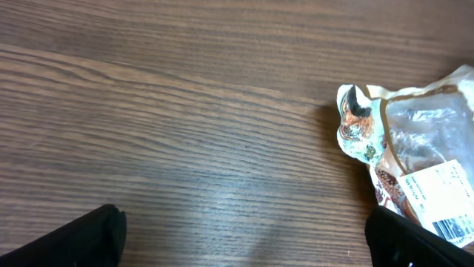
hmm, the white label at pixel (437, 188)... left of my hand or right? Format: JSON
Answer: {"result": "right"}
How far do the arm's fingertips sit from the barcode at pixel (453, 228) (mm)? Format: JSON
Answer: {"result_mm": 146}
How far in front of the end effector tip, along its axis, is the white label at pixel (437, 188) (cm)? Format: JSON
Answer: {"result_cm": 5.6}
